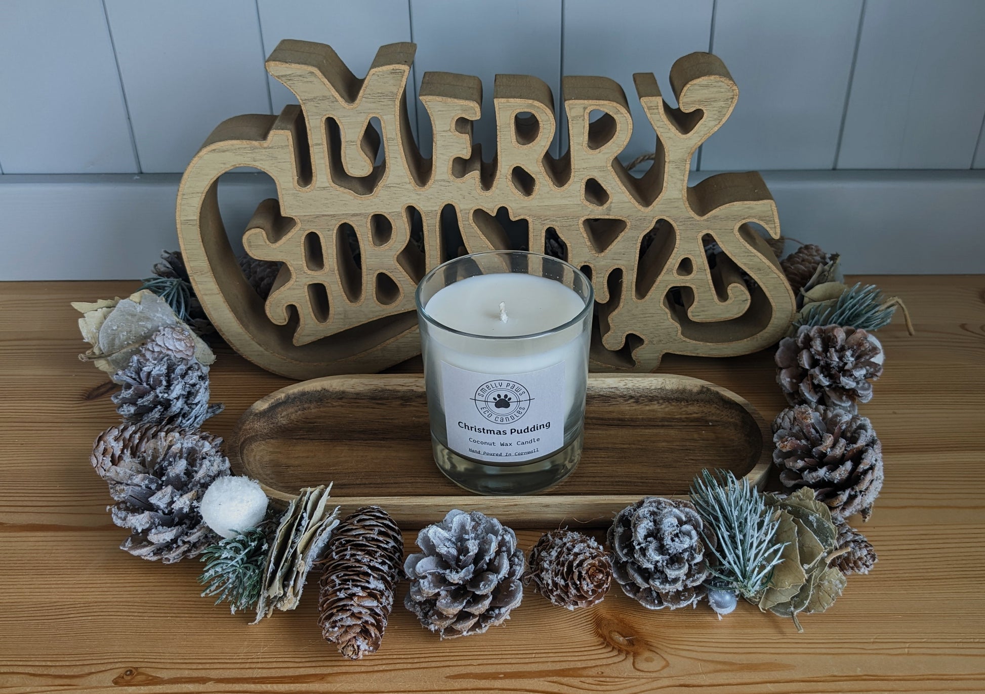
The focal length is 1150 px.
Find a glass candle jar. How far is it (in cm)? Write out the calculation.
Pixel: (505, 367)
Endpoints: (503, 251), (507, 493)
Apparent size = sqrt((507 - 503)**2 + (493 - 251)**2) = 242 px
Physical size ~ 11.9 cm
Distance = focal length * physical size / apparent size = 1150 * 11.9 / 242 = 56.5 cm
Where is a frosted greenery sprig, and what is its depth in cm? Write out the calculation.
Pixel: (737, 532)
Endpoints: (715, 471), (758, 594)
Apparent size = sqrt((758 - 715)**2 + (594 - 471)**2) = 130 px
Physical size ~ 5.9 cm
Distance = focal length * physical size / apparent size = 1150 * 5.9 / 130 = 52.2 cm
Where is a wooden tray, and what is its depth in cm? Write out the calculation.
Pixel: (413, 484)
Endpoints: (232, 449), (771, 445)
Apparent size = sqrt((771 - 232)**2 + (449 - 445)**2) = 539 px
Physical size ~ 29.0 cm
Distance = focal length * physical size / apparent size = 1150 * 29.0 / 539 = 61.9 cm
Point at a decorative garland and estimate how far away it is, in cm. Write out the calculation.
Pixel: (481, 546)
Endpoints: (96, 470), (876, 493)
Apparent size = sqrt((876 - 96)**2 + (493 - 470)**2) = 780 px
Physical size ~ 36.3 cm
Distance = focal length * physical size / apparent size = 1150 * 36.3 / 780 = 53.5 cm
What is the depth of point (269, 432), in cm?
63.1
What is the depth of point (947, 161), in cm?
73.9
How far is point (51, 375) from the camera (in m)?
0.69
